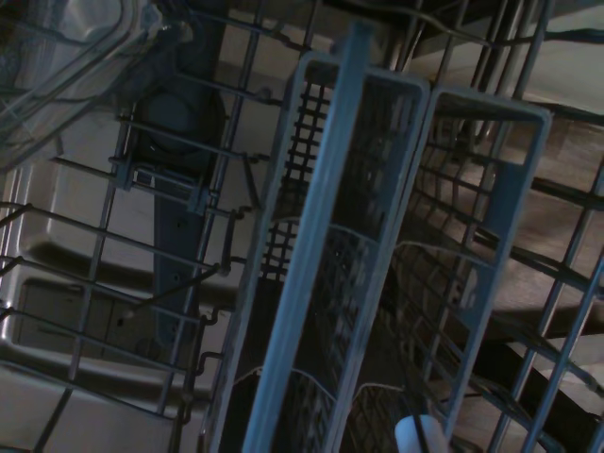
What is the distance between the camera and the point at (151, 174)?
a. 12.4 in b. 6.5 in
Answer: a. 12.4 in
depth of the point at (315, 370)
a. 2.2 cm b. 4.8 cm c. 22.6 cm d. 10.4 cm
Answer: c. 22.6 cm
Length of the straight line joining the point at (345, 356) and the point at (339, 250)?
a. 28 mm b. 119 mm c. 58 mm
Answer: c. 58 mm
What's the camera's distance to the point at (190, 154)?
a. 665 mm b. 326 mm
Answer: b. 326 mm
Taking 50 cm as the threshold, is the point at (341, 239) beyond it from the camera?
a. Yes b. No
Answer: b. No
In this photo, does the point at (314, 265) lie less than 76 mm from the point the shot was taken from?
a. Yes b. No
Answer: b. No
